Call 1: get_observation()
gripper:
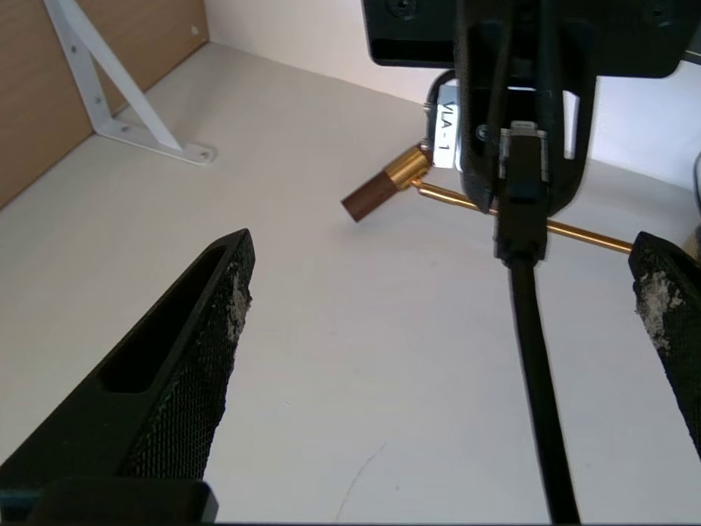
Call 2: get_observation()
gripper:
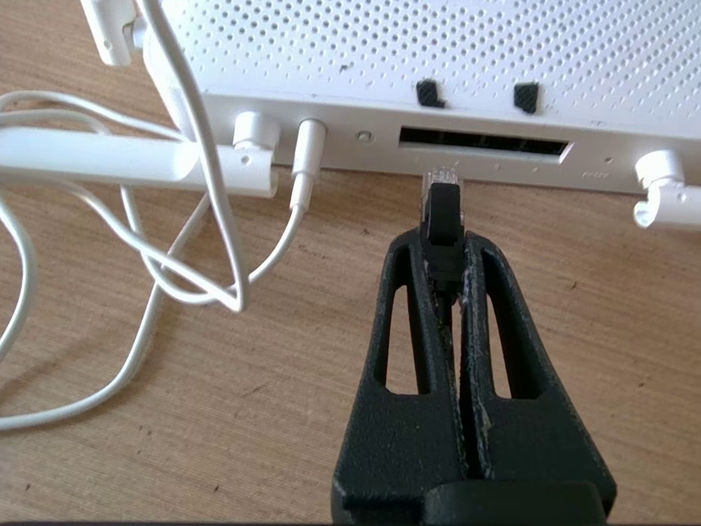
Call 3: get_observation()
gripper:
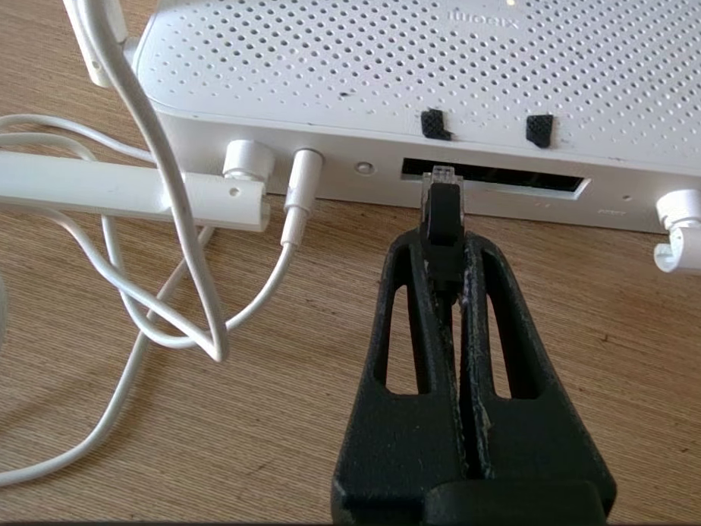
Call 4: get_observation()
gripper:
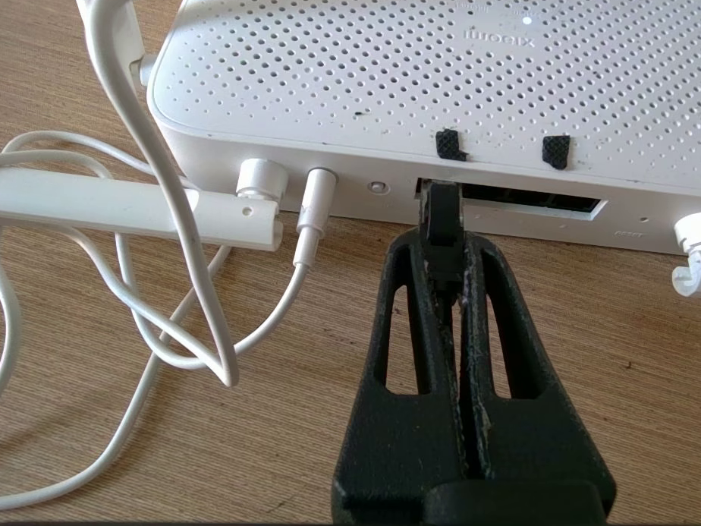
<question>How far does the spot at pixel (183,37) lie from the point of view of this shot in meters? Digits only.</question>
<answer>0.138</answer>
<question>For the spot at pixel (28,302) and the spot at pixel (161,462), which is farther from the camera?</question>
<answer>spot at pixel (28,302)</answer>
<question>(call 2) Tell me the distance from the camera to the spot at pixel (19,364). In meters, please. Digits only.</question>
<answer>0.145</answer>
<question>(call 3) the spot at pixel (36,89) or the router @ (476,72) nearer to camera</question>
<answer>router @ (476,72)</answer>
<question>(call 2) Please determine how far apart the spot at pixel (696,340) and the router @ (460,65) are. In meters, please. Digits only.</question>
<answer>0.112</answer>
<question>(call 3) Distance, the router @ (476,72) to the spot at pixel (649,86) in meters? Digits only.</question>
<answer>0.049</answer>
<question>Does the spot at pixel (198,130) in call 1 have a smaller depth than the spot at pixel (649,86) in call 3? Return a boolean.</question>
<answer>false</answer>
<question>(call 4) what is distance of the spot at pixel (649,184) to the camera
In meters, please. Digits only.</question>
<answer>0.120</answer>
